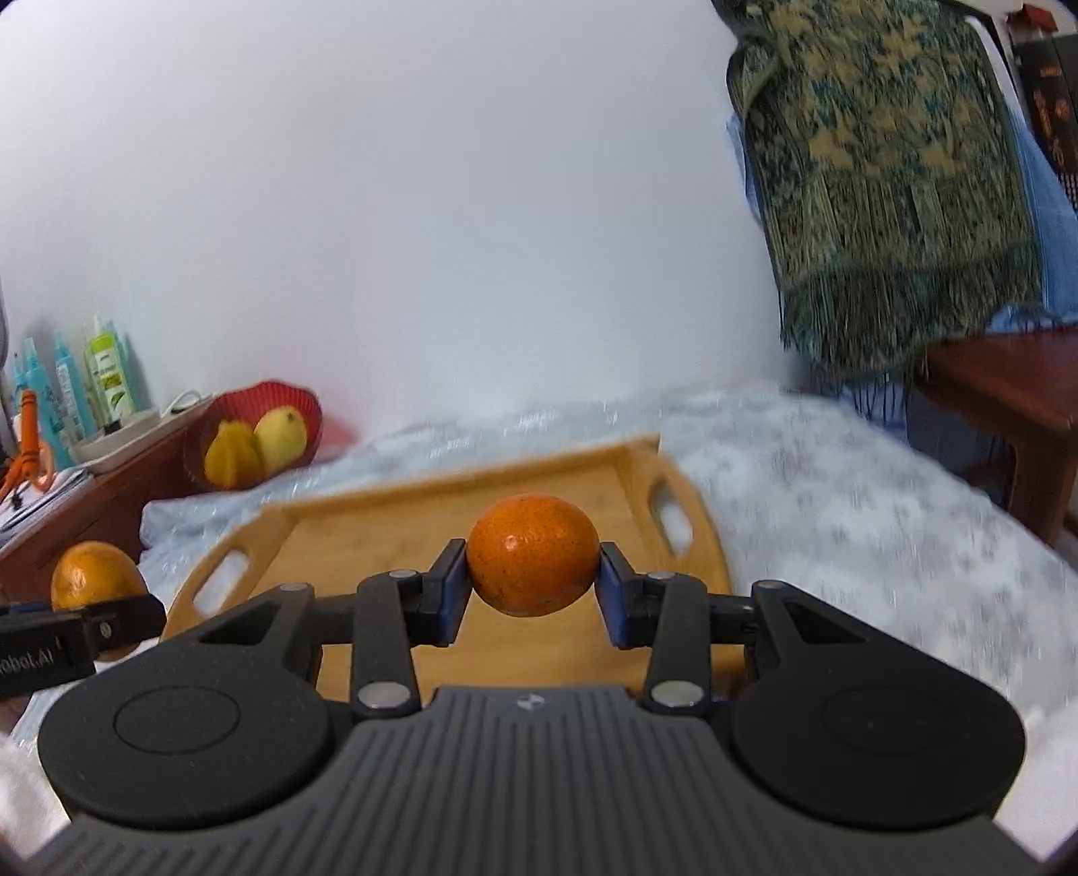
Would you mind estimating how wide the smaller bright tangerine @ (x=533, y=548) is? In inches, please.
1.4in.
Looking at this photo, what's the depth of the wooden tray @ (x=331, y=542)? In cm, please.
39.8cm.
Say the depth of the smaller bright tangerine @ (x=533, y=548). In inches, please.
4.8in.
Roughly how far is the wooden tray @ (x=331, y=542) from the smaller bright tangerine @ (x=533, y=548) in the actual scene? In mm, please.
333mm.
